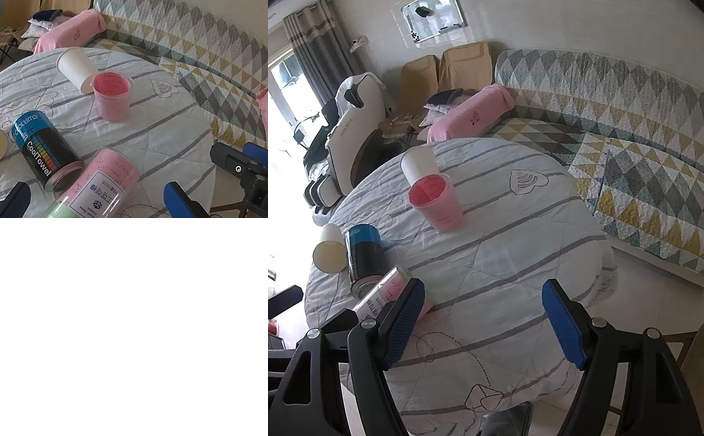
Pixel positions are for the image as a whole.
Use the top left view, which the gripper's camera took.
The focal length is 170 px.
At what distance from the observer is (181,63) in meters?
1.19

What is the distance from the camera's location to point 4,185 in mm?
181

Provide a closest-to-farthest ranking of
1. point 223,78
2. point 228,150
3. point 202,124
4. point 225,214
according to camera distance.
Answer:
point 228,150 < point 202,124 < point 225,214 < point 223,78

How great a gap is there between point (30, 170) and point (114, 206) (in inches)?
5.70

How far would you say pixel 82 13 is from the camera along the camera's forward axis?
108.7 centimetres

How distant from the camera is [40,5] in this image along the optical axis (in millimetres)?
1275

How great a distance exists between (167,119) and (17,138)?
0.863 ft

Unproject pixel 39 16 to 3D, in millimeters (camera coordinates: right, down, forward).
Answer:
(-696, -788, 1073)

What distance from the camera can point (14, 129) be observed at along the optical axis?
0.650ft

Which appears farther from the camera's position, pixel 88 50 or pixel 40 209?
pixel 88 50

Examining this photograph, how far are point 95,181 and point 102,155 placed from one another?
0.122ft

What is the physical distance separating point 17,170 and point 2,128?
96mm

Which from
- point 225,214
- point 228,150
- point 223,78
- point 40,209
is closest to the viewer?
point 228,150

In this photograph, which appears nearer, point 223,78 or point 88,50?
point 88,50

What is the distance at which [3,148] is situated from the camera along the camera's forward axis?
20.7 cm

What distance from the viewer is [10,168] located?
0.662ft

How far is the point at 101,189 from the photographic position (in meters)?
0.16

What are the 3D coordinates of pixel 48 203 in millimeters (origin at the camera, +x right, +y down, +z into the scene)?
(-113, 129, 184)

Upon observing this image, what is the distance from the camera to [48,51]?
0.43 metres

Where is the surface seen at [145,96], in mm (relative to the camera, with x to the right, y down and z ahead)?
(25, -27, 359)

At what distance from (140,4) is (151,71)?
0.95 meters

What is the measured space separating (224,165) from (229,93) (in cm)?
115.5

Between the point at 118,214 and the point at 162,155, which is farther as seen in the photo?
the point at 162,155
